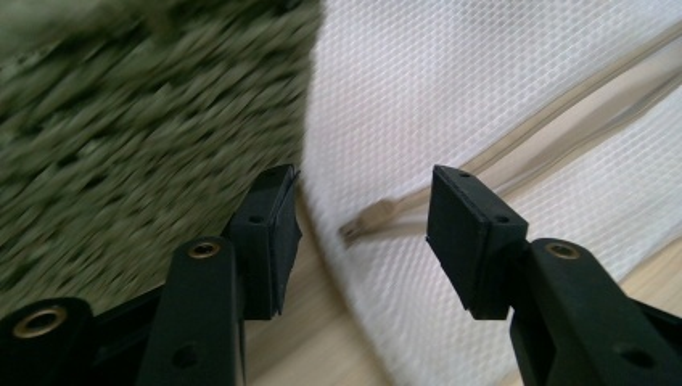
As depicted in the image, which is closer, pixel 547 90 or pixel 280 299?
pixel 280 299

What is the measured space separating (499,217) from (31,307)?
9.4cm

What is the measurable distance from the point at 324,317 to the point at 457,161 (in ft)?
0.334

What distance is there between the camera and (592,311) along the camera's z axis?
2.23 inches

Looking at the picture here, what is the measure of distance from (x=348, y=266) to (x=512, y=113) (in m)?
0.128

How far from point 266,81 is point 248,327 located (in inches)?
4.04

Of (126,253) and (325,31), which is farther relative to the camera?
(325,31)

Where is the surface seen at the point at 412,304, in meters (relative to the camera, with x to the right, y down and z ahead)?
(0.031, 0.049, 0.153)

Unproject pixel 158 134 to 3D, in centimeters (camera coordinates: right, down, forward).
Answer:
(-4.0, -1.3, 7.6)

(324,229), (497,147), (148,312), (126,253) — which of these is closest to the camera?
(148,312)

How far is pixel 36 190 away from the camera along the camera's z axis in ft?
0.222

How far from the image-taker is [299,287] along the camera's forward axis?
0.151m

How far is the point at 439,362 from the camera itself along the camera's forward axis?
0.146 metres

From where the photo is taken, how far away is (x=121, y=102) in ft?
0.209

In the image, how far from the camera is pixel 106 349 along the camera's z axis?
64mm

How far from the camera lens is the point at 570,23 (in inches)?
8.78

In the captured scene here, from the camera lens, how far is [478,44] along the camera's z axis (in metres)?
0.210

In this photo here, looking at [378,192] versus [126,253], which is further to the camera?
[378,192]

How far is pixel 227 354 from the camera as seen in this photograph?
0.050 metres

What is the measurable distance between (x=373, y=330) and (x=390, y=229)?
0.045m

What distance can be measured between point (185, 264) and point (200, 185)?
0.136ft

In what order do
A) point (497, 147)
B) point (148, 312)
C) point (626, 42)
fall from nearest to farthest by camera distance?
1. point (148, 312)
2. point (497, 147)
3. point (626, 42)

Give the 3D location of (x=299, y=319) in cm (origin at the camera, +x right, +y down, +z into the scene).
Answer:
(-1.7, 5.3, 14.6)
